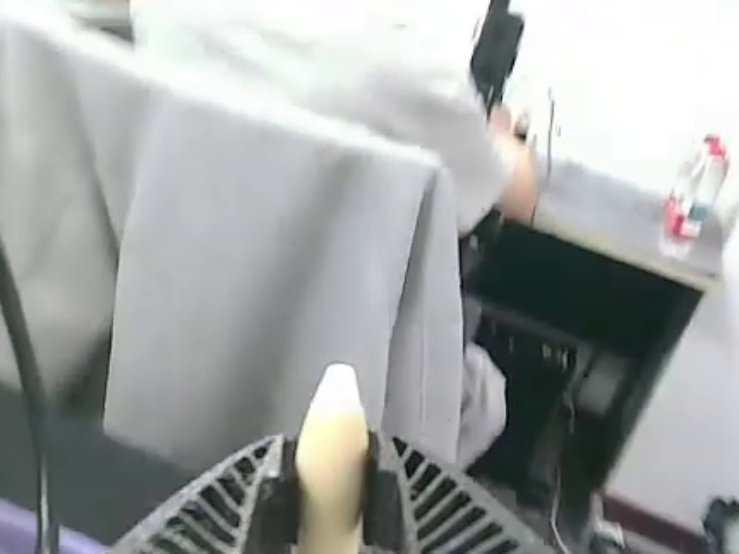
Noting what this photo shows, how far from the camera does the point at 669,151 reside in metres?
1.72

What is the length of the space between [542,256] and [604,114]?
413mm

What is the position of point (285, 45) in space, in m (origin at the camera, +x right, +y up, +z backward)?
(-0.087, 0.238, -0.820)

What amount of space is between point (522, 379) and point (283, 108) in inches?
45.47

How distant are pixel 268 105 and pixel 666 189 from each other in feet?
4.30

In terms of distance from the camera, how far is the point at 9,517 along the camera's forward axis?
0.47 meters

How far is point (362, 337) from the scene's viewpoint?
72.9cm

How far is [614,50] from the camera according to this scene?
5.673 feet

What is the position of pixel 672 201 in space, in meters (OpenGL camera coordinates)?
(0.604, 0.150, -1.551)

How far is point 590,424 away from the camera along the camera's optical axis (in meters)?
1.68

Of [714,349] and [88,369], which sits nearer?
[88,369]

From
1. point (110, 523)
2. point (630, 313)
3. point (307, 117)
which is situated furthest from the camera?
point (630, 313)

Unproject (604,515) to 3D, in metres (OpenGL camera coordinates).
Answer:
(0.522, -0.530, -1.699)

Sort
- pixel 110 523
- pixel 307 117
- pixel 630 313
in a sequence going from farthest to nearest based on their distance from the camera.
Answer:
pixel 630 313 → pixel 307 117 → pixel 110 523

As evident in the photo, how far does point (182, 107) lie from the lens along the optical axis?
688 mm

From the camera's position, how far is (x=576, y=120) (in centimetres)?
180.3

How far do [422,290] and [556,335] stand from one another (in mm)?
985

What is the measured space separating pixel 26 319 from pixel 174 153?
9.35 inches

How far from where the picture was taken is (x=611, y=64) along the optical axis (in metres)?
1.74

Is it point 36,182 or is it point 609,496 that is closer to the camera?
point 36,182

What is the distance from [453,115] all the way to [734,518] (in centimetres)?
115.9

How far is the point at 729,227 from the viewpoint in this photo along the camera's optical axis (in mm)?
1656

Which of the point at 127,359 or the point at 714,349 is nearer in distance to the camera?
the point at 127,359
